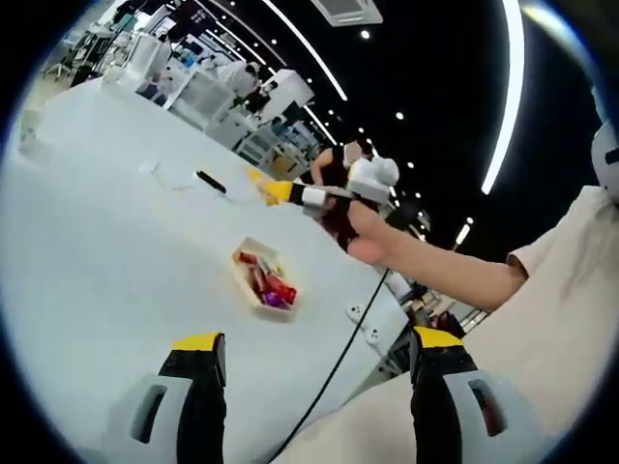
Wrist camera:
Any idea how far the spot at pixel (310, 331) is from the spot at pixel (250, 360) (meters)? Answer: 0.214 meters
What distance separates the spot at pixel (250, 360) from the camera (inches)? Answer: 10.9 inches
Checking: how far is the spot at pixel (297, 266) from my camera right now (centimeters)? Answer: 67.4 centimeters
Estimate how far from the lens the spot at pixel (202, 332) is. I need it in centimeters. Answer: 24.8 centimeters
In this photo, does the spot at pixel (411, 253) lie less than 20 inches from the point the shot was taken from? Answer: Yes
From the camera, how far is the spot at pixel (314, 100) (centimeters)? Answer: 499.5 centimeters
